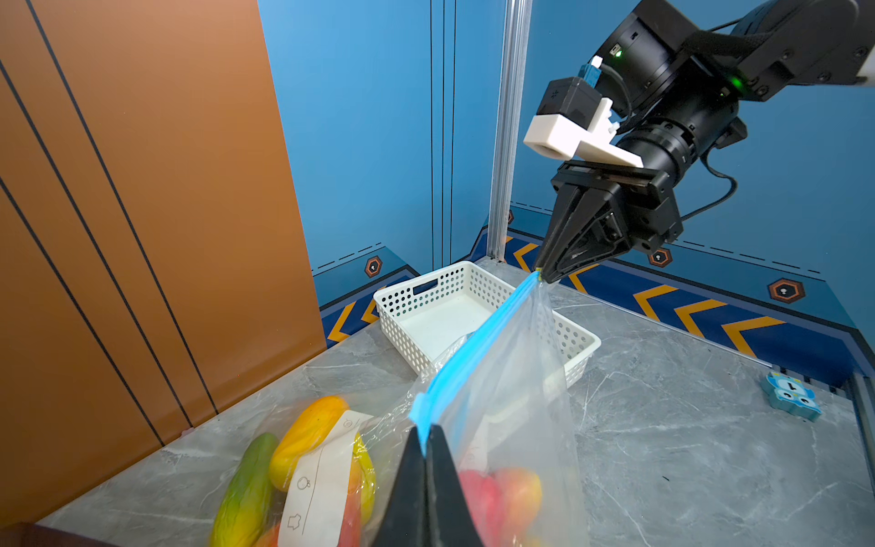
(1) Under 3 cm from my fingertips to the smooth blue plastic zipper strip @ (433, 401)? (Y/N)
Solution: Y
